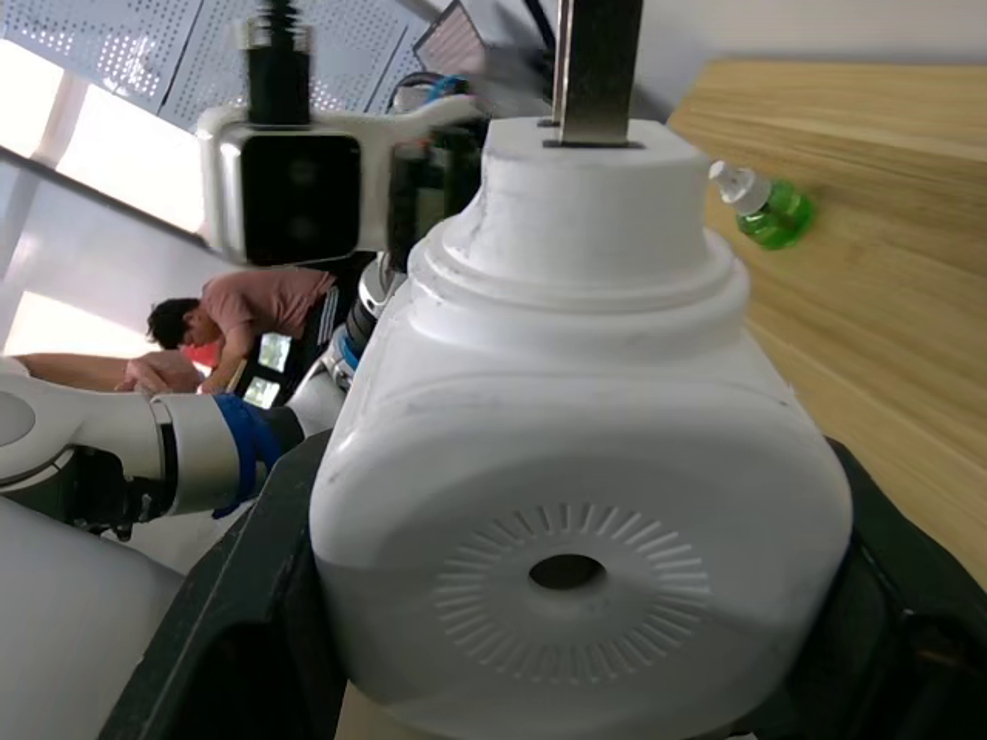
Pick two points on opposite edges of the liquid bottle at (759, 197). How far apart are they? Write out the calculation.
Real size ≈ 4.0 cm
Edge pixels: (739, 226), (771, 181)
Size in pixels = sqrt((771 - 739)^2 + (226 - 181)^2) = 55 px
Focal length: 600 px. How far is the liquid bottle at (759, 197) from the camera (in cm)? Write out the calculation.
Distance from the camera = focal length * real size / size in pixels = 600 * 4.0 / 55 = 43.6 cm
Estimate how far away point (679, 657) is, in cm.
7.1
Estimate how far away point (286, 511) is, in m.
0.071
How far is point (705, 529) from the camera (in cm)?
6.2
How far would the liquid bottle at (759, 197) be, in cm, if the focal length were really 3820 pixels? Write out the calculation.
Distance from the camera = focal length * real size / size in pixels = 3820 * 4.0 / 55 = 277.8 cm
